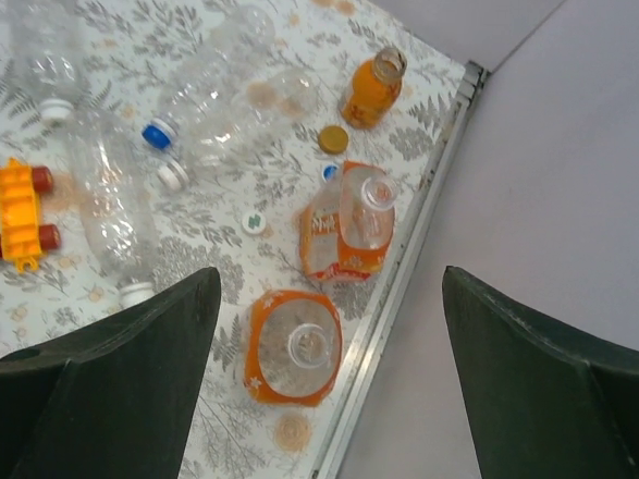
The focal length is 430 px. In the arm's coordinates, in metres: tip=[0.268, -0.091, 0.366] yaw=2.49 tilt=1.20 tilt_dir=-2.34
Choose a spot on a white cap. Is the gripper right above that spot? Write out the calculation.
White cap: pixel (135, 293)
Spot straight below the gripper: (257, 322)
Error right in the image ≈ -0.108 m
Error up in the image ≈ 0.032 m
Image right, in the arm's axes = (cos(yaw), sin(yaw)) = (cos(2.49), sin(2.49)) = (-0.795, 0.606)
Image up, in the arm's axes = (-sin(yaw), cos(yaw)) = (-0.606, -0.795)
Move = error right * image right + error up * image up = -0.108 * (-0.795, 0.606) + 0.032 * (-0.606, -0.795) = (0.066, -0.091) m
Target = tip + move = (0.268, -0.091) + (0.066, -0.091) = (0.334, -0.182) m
Distance to move = sqrt(0.066^2 + (-0.091)^2) = 0.112 m
Lined up (within 0.02 m)? 0.112 >= 0.02, so no
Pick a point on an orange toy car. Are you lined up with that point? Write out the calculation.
Orange toy car: pixel (16, 184)
Spot straight below the gripper: (257, 322)
Error right in the image ≈ -0.237 m
Error up in the image ≈ 0.140 m
Image right, in the arm's axes = (cos(yaw), sin(yaw)) = (cos(2.49), sin(2.49)) = (-0.795, 0.606)
Image up, in the arm's axes = (-sin(yaw), cos(yaw)) = (-0.606, -0.795)
Move = error right * image right + error up * image up = -0.237 * (-0.795, 0.606) + 0.140 * (-0.606, -0.795) = (0.104, -0.255) m
Target = tip + move = (0.268, -0.091) + (0.104, -0.255) = (0.372, -0.346) m
Distance to move = sqrt(0.104^2 + (-0.255)^2) = 0.275 m
Lined up (within 0.02 m)? 0.275 >= 0.02, so no
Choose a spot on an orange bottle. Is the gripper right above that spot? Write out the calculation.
Orange bottle: pixel (372, 93)
Spot straight below the gripper: (257, 322)
Error right in the image ≈ 0.130 m
Error up in the image ≈ 0.279 m
Image right, in the arm's axes = (cos(yaw), sin(yaw)) = (cos(2.49), sin(2.49)) = (-0.795, 0.606)
Image up, in the arm's axes = (-sin(yaw), cos(yaw)) = (-0.606, -0.795)
Move = error right * image right + error up * image up = 0.130 * (-0.795, 0.606) + 0.279 * (-0.606, -0.795) = (-0.272, -0.143) m
Target = tip + move = (0.268, -0.091) + (-0.272, -0.143) = (-0.004, -0.234) m
Distance to move = sqrt((-0.272)^2 + (-0.143)^2) = 0.307 m
Lined up (within 0.02 m)? 0.307 >= 0.02, so no
